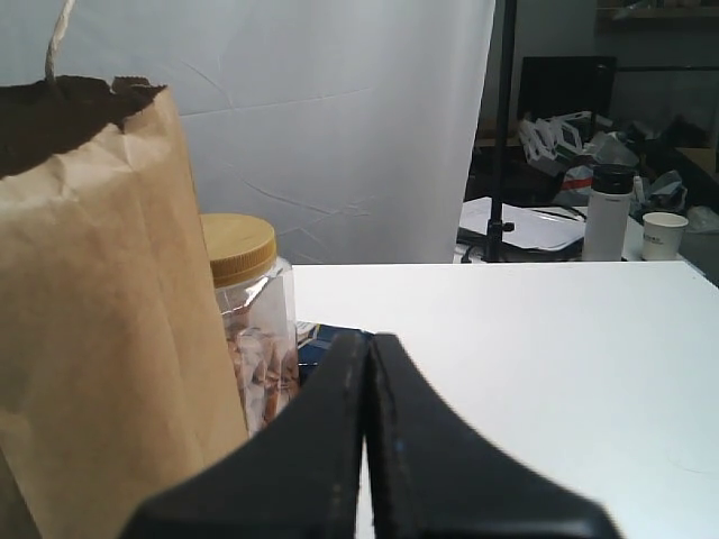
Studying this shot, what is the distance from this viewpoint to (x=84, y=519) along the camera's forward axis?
15.0cm

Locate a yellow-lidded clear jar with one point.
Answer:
(249, 316)

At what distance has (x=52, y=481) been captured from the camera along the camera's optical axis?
138 mm

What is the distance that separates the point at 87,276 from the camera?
0.139 metres

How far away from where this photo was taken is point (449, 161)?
785 mm

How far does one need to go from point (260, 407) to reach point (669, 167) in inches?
80.90

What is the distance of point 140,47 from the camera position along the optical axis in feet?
2.421

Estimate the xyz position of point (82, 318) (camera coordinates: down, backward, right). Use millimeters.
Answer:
(18, -139, -69)

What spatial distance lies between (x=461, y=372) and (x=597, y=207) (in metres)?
0.496

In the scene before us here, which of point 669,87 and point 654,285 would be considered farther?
point 669,87

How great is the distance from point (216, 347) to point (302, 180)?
587 mm

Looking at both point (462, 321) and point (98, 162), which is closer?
point (98, 162)

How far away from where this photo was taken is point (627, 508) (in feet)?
1.134

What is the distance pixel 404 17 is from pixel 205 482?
28.92 inches

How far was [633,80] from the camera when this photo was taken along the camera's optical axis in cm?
205.6

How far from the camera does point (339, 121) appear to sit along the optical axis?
0.770m

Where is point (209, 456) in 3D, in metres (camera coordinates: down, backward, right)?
(0.082, -0.218, -0.058)

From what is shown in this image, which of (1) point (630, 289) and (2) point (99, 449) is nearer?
(2) point (99, 449)
